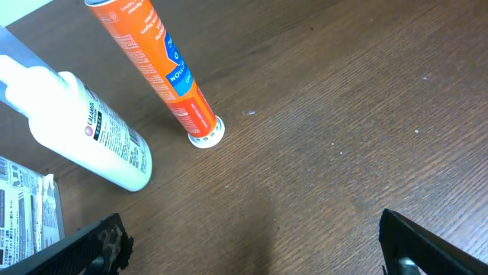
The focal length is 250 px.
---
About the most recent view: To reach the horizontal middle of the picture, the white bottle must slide right.
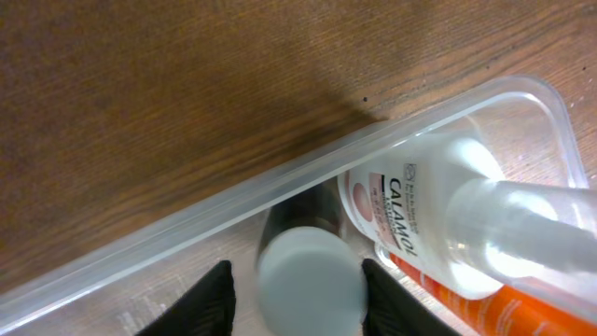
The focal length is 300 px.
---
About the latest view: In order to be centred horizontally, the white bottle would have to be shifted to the left.
